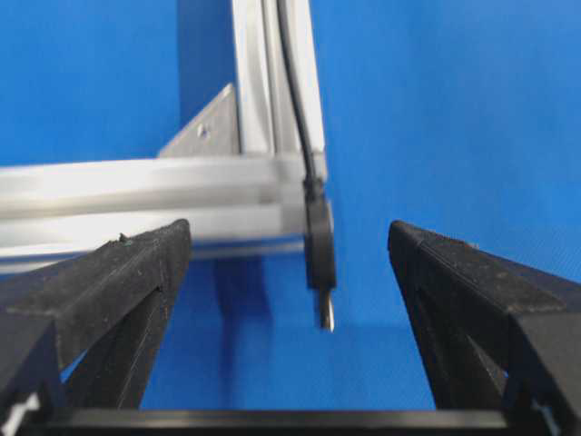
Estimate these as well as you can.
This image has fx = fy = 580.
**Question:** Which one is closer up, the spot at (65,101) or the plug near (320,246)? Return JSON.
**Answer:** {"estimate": "plug near (320,246)"}

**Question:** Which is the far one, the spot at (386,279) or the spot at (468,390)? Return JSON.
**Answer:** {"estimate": "spot at (386,279)"}

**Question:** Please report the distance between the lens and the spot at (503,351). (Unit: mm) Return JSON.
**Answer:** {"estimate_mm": 87}

